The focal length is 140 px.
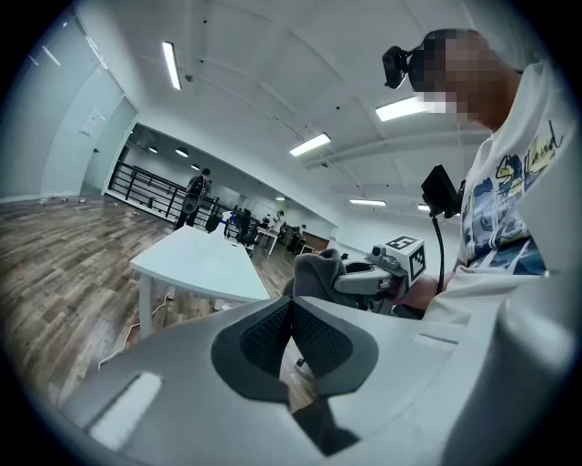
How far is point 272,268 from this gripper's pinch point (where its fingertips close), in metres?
3.459

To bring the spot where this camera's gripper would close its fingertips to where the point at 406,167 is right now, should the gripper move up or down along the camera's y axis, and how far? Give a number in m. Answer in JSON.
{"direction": "up", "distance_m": 1.482}

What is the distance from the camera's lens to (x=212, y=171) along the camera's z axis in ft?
18.335

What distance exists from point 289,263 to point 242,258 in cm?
364.3

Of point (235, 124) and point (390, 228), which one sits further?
point (390, 228)

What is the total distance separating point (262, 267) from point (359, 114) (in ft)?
12.461

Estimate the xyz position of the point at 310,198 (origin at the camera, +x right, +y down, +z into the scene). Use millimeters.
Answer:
(730, -1141, 4814)

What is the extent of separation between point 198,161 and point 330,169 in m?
5.641

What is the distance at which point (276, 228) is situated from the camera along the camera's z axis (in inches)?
198.89

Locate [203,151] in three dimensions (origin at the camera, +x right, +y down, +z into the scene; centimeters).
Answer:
(-230.4, -210.3, 299.5)

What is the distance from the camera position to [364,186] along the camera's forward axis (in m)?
3.993

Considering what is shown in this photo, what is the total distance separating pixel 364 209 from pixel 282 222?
3.195 metres

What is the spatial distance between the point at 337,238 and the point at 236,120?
5441mm

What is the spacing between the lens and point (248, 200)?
6.319m

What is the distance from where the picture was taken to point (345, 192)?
4.802 metres

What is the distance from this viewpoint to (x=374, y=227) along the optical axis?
441.9 centimetres

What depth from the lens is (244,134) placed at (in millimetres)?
3300

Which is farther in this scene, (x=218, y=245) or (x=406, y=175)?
(x=406, y=175)

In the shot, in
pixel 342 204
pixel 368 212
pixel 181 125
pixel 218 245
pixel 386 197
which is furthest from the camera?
pixel 342 204

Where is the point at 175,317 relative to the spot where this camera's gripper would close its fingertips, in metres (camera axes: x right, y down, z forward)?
(-1.230, 0.868, 0.949)

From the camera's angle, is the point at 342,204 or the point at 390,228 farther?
the point at 342,204

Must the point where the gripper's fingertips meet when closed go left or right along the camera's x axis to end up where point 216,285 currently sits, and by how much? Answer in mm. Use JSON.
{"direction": "left", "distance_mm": 343}

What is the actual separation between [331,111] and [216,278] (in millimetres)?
3237

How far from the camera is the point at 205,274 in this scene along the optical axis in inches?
22.99

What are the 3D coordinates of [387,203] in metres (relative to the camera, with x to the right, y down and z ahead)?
(3.185, -0.890, 3.889)

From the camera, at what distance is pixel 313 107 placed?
223.2 cm

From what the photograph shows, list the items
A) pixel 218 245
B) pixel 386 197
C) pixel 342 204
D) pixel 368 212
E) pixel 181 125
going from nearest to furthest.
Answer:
1. pixel 218 245
2. pixel 181 125
3. pixel 386 197
4. pixel 368 212
5. pixel 342 204
